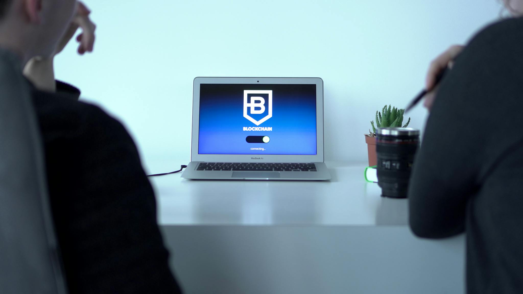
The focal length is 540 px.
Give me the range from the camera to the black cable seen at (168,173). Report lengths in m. approx. 1.276 m
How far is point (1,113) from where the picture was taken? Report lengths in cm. approx. 66.0 cm
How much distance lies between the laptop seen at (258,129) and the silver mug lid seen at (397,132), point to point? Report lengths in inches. approx. 18.1 in
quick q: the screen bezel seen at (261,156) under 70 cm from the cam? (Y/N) N
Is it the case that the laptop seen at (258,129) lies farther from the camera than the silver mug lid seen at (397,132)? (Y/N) Y
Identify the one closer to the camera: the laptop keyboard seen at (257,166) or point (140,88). the laptop keyboard seen at (257,166)
